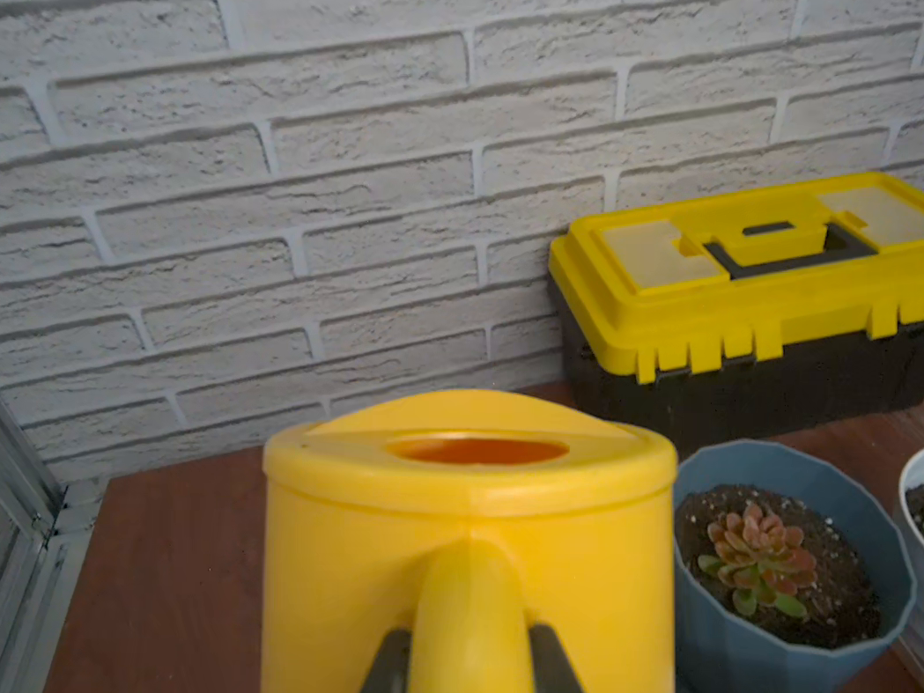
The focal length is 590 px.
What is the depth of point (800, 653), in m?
0.307
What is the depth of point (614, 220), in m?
0.571
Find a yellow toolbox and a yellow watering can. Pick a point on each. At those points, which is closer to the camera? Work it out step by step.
Yellow toolbox: at (776, 309), depth: about 48.1 cm
Yellow watering can: at (470, 566), depth: about 7.4 cm
Compare the depths: 7.4 < 48.1
Closer to the camera: yellow watering can
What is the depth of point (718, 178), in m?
0.617
